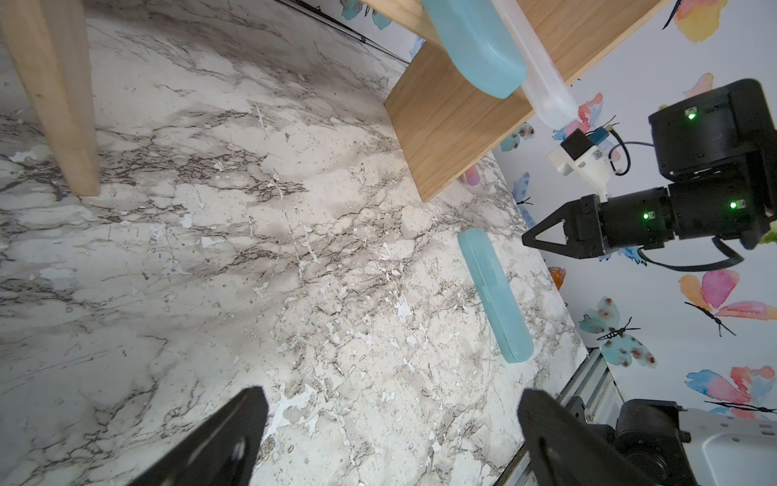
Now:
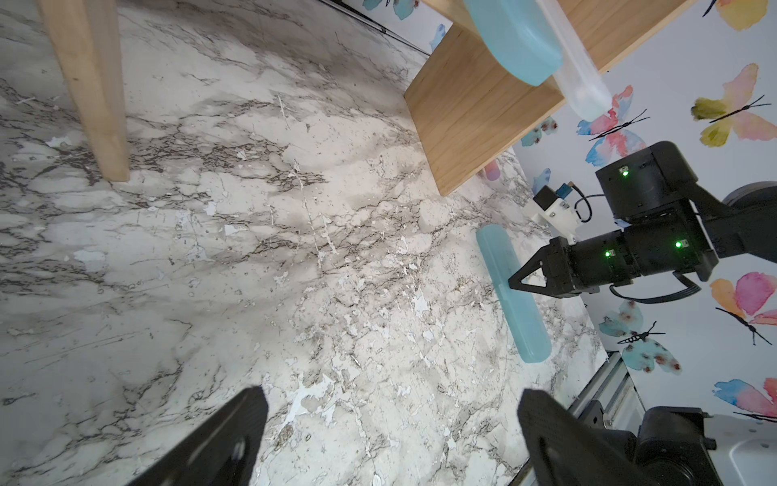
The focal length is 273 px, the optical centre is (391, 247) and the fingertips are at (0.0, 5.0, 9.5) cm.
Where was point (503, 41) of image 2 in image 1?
[468, 59]
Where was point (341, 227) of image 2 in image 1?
[322, 236]
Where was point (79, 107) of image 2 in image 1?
[43, 122]
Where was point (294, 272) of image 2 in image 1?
[274, 282]
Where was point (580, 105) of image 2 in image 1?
[547, 115]
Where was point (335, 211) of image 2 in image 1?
[316, 219]
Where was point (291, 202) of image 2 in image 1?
[271, 212]
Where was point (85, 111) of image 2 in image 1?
[49, 126]
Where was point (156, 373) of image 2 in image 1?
[129, 392]
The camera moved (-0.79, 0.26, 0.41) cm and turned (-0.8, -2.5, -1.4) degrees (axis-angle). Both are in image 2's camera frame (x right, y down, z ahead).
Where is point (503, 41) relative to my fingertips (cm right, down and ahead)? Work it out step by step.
In image 1: (468, 59)
Lens distortion: small
Without the rotation = (468, 59) rotated by (0.8, 2.5, 1.4) degrees = (487, 53)
Disparity in x = 487 − 503 = -16 px
Pixels from centre = 487 − 391 = 96 px
Depth = (focal length × move right − pixels from centre × move ahead) ÷ disparity = (273 × (-0.79) − 96 × 0.41) ÷ (-16) = (-215.67 − 39.36) ÷ (-16) = -255.03 ÷ (-16) = 15.9 cm
Right of the camera ≈ 6.5 cm
Down from the camera ≈ -11.3 cm
Offset = (right, down, depth) − fingertips = (6.5, -11.3, 15.9) − (0.0, 5.0, 9.5) = (6.5, -16.3, 6.4) cm
Between the fingers? no
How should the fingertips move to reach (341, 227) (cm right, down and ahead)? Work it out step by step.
In image 1: (322, 236)
Lens distortion: small
Without the rotation = (322, 236) rotated by (0.8, 2.5, 1.4) degrees = (335, 231)
Disparity in x = 335 − 341 = -6 px, too small to triangulate
Depth by eye ≈ 31.6 cm
Right of the camera ≈ -5.8 cm
Down from the camera ≈ -2.1 cm
Offset = (right, down, depth) − fingertips = (-5.8, -2.1, 31.6) − (0.0, 5.0, 9.5) = (-5.8, -7.1, 22.1) cm
Between the fingers? no
